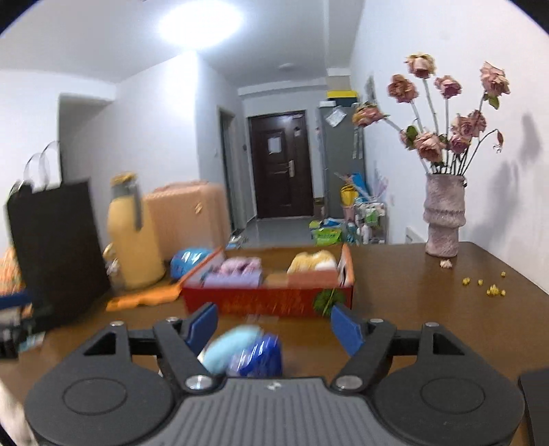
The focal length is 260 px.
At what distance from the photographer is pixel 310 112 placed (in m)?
4.37

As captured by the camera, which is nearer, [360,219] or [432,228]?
[432,228]

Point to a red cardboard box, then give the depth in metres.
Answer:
(268,302), 0.439 metres

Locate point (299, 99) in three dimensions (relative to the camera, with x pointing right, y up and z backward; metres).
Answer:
(0.457, 2.856, -4.313)

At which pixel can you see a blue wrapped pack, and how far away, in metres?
(261, 355), 0.288 metres

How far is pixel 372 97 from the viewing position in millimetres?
1986

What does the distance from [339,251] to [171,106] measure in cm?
304.1

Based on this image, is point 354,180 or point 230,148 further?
point 230,148

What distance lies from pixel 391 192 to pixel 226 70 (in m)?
3.19

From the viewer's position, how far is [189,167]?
2.82 metres

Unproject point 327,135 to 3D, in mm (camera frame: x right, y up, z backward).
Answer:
(643, 1387, -2909)

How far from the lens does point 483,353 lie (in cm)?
26.2

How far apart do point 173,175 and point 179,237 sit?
2.48m

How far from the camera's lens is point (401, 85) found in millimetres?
449

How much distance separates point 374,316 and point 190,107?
306.5 centimetres

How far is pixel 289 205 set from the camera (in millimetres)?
5005

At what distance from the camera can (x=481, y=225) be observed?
0.66 meters

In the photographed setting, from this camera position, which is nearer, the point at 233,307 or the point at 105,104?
the point at 233,307

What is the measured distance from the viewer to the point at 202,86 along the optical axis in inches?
109.80
